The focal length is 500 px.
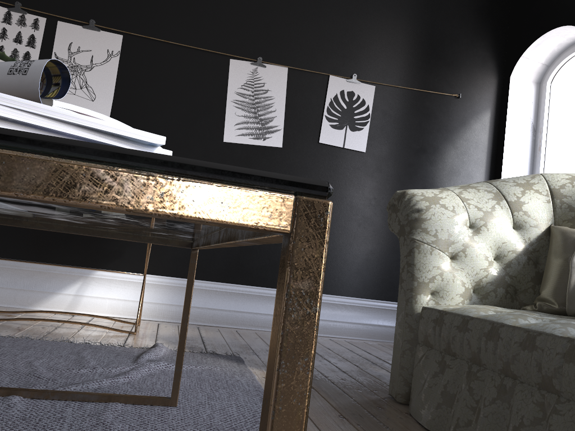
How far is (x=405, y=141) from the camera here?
420 cm

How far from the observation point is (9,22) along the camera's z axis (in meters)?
3.53

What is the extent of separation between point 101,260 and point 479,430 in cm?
287

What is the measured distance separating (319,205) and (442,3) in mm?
4678

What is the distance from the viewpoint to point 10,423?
1.33 metres

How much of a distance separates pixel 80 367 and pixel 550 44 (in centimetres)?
423

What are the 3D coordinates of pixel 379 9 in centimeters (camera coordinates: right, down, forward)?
(78, -182, 420)

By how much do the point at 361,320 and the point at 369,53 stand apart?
7.28 feet

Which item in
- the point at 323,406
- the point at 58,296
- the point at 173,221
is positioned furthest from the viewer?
the point at 58,296

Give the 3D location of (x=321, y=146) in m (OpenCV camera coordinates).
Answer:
(0.27, -0.64, 4.02)

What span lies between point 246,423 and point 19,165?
4.77 ft

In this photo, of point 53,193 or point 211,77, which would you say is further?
point 211,77

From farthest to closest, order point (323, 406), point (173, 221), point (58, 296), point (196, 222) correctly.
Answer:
point (58, 296) > point (323, 406) > point (173, 221) > point (196, 222)

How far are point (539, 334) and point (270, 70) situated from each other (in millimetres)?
3111

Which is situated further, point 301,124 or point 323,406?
point 301,124

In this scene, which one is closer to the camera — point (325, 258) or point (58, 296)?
point (325, 258)

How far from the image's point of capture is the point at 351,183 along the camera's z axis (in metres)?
4.07

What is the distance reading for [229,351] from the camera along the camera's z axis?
279 cm

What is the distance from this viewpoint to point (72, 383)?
1.76 metres

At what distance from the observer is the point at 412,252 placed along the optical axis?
2.15 meters

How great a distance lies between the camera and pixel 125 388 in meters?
1.78

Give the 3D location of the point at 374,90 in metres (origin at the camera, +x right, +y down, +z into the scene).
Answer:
(0.72, -1.13, 4.14)

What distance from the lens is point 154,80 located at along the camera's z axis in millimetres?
3749
